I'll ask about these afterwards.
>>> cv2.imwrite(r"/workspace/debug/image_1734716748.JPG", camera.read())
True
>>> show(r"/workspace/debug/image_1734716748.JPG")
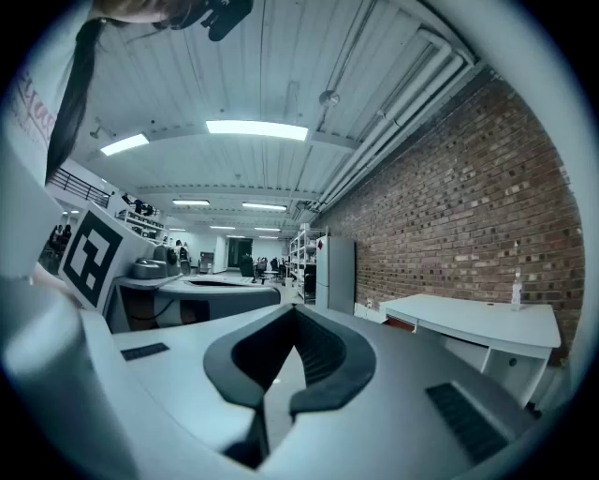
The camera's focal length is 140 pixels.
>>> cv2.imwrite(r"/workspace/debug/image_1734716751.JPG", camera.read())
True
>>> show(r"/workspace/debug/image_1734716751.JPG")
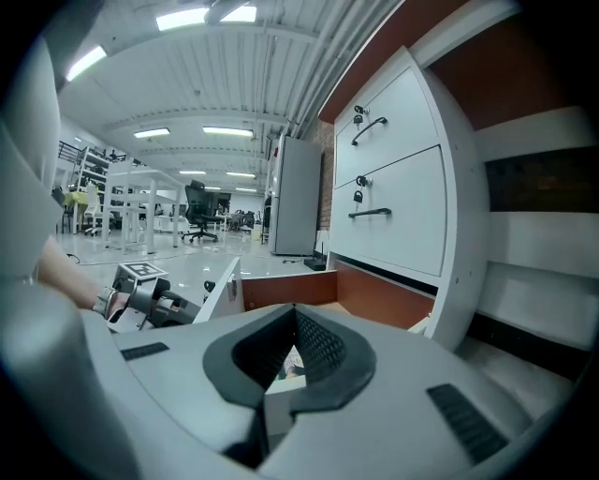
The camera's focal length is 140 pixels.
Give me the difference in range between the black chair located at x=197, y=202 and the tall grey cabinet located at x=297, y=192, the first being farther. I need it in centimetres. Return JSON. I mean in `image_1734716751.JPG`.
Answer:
{"estimate_cm": 68}
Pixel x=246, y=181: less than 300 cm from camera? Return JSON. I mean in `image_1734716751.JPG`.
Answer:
{"estimate": false}
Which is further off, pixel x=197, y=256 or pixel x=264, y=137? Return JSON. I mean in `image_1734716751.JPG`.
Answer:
{"estimate": "pixel x=264, y=137"}
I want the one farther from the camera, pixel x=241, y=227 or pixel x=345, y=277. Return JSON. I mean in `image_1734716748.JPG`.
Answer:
{"estimate": "pixel x=241, y=227"}
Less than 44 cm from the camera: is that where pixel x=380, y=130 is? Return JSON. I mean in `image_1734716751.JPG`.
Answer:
{"estimate": true}
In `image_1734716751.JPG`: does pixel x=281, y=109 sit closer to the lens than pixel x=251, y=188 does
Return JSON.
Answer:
{"estimate": true}
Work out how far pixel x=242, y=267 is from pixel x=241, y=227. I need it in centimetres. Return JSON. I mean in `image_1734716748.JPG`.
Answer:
{"estimate_cm": 191}
